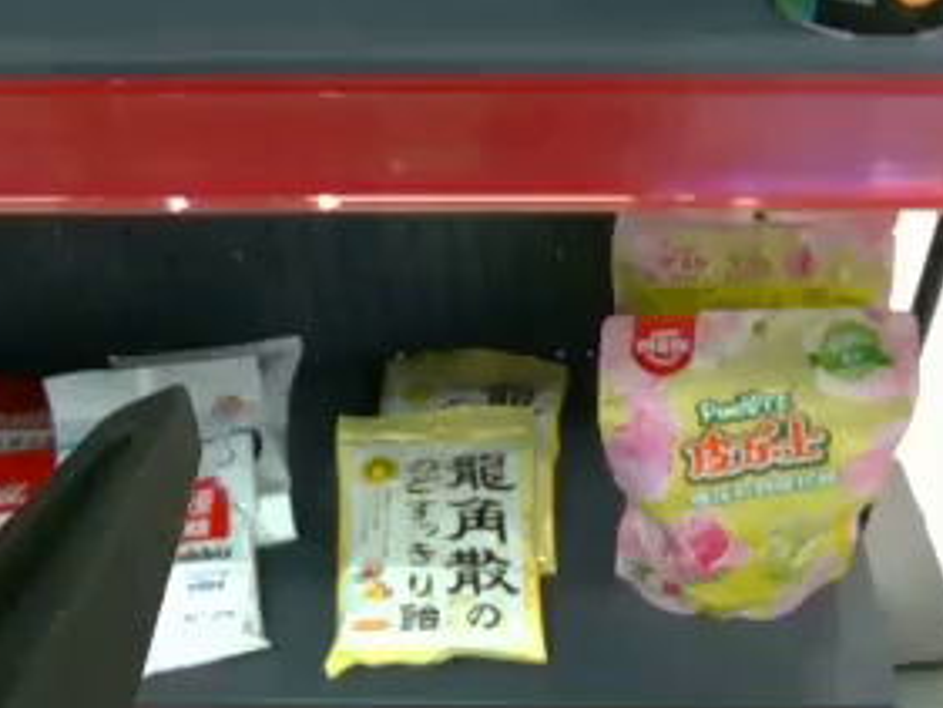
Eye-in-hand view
Query: Quick check: width of the yellow packet near [441, 578] (meters)? Roughly is fine. Reply in plain English.
Result: My estimate is 0.12 meters.
Query: What's the depth of the yellow packet near [441, 578] in this frame (meters)? Roughly is fine. Reply in plain English.
Result: Approximately 0.68 meters.
